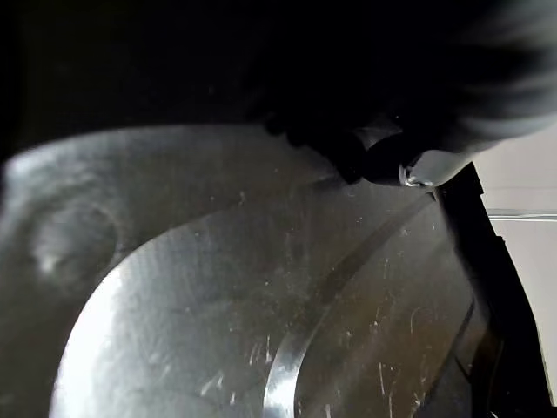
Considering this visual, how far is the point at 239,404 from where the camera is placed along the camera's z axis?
7.9 cm

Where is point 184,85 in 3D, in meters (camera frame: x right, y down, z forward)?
(-0.035, -0.045, 0.089)

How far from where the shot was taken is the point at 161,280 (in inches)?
2.77

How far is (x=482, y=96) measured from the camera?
5.8 cm

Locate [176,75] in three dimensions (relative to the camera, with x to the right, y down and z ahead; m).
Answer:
(-0.036, -0.047, 0.086)

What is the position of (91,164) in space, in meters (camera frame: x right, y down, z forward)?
(-0.060, -0.016, 0.080)

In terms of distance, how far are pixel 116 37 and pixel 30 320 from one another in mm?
78

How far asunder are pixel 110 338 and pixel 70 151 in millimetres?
55

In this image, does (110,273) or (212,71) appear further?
(212,71)

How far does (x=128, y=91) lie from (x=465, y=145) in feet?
0.319

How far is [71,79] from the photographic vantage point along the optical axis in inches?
2.88

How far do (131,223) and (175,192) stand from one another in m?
0.018

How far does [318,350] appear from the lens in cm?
9.9

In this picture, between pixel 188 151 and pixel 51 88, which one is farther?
pixel 188 151

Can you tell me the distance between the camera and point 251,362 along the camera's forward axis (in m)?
0.083

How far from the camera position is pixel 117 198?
8.1 centimetres

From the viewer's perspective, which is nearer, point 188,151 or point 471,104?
point 471,104

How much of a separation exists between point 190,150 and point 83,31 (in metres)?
0.041

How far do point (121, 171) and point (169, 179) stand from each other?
14 millimetres

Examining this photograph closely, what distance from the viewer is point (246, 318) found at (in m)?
0.084

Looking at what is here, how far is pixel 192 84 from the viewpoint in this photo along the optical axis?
0.296 ft
